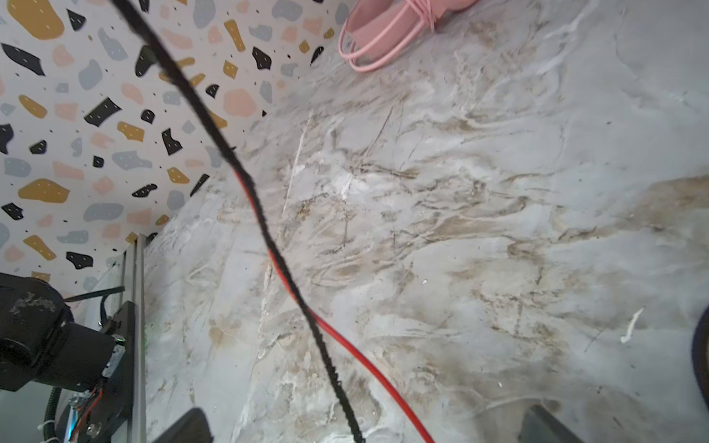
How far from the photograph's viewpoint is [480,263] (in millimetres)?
202

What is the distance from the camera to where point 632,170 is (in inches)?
7.12

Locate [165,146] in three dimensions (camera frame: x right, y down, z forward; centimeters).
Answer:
(-35.7, -13.2, 63.4)

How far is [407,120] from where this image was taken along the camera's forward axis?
342mm

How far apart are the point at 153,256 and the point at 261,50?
415mm

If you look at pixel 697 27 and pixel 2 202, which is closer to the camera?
pixel 697 27

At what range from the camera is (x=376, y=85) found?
43.1 centimetres

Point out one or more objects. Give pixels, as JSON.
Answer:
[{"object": "black-and-red cable", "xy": [256, 215]}]

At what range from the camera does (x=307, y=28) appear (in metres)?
0.686

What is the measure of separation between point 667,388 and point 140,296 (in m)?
0.578

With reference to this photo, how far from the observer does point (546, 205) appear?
7.83 inches

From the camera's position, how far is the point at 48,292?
1.142 ft

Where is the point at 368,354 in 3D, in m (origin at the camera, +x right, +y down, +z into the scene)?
(0.010, 0.084, 0.211)

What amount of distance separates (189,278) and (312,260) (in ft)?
0.719

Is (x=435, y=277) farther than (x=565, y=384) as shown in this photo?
Yes

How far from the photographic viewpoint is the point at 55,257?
1.990 feet

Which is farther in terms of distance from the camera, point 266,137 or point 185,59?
point 185,59

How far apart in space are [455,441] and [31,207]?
0.740 metres
